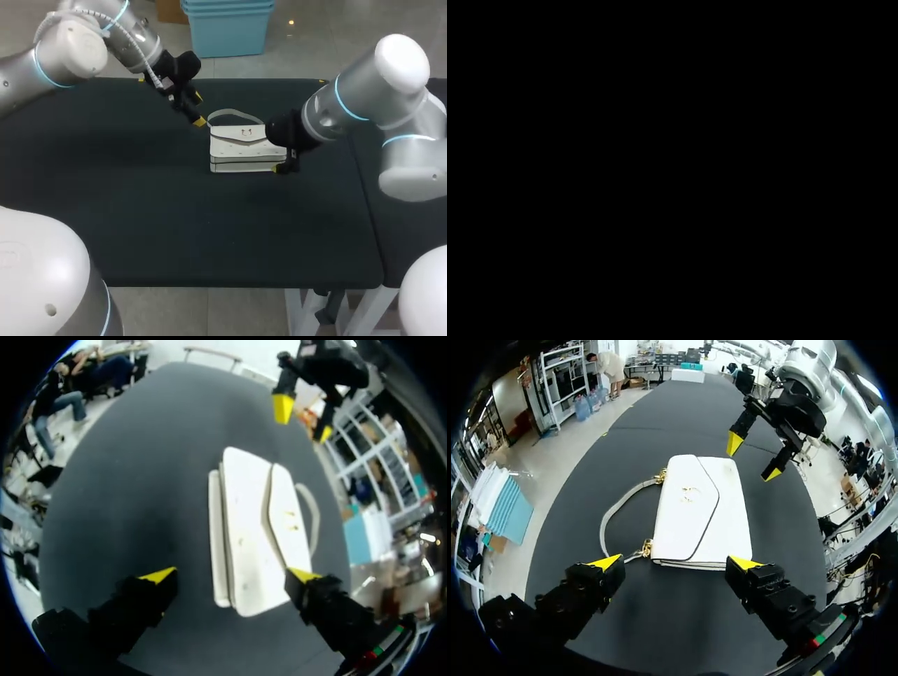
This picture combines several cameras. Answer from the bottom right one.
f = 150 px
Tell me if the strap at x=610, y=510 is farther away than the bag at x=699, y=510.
Yes
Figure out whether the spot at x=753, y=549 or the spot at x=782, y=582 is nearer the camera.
spot at x=782, y=582
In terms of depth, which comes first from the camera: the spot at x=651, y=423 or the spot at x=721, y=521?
spot at x=721, y=521
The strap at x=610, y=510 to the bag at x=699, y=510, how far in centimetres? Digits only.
16.5
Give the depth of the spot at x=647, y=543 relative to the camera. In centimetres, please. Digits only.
23.8
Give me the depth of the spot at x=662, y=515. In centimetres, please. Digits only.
21.7
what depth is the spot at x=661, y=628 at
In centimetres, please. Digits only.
16.7
